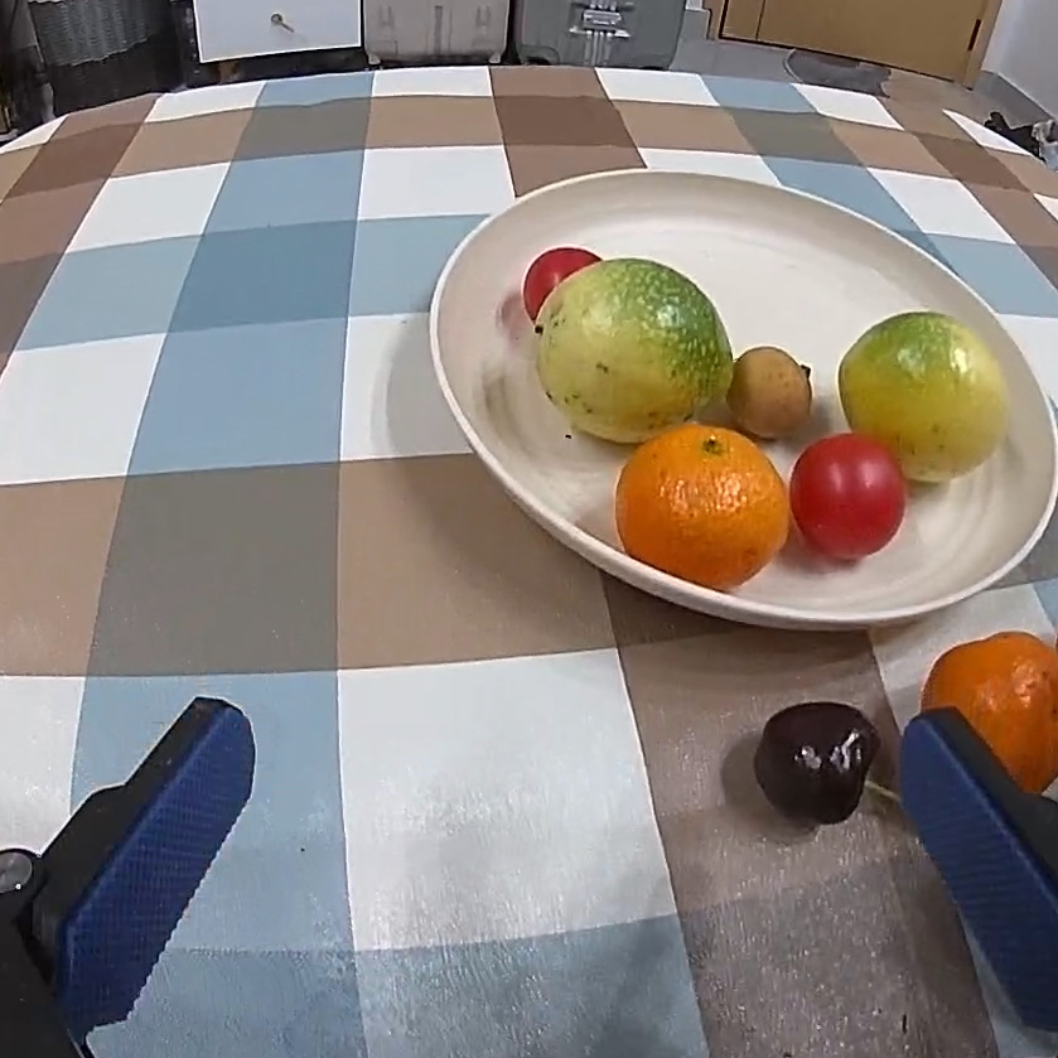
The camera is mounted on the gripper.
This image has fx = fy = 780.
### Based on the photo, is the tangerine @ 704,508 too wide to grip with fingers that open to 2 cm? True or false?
true

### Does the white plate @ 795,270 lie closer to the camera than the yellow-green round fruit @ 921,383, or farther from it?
farther

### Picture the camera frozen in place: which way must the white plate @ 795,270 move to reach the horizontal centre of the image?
left

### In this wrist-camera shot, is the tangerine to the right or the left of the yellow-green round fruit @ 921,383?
left

